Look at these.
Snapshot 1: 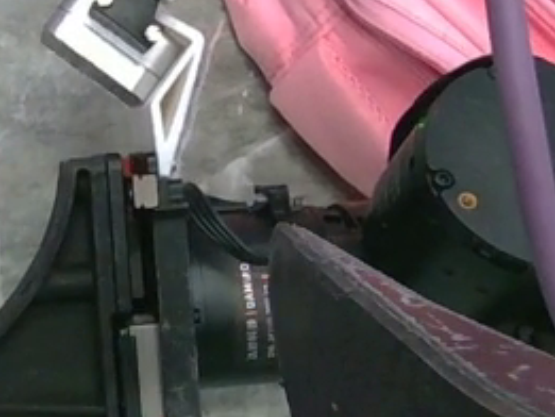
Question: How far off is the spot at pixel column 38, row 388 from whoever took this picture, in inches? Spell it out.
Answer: Eleven inches

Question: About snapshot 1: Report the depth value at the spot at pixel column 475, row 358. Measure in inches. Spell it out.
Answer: Four inches

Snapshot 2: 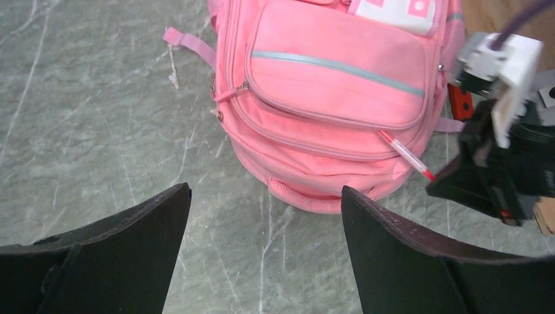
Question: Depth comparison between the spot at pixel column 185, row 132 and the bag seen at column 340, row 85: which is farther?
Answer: The spot at pixel column 185, row 132

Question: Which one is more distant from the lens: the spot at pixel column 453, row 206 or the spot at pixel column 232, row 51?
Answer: The spot at pixel column 453, row 206

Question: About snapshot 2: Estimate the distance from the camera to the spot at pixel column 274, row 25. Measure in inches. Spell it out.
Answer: Thirteen inches

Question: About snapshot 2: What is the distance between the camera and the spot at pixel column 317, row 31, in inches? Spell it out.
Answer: Thirteen inches

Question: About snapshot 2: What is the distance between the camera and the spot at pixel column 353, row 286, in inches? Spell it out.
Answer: Sixteen inches

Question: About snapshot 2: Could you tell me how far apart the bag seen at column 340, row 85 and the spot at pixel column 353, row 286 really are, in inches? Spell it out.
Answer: Eleven inches

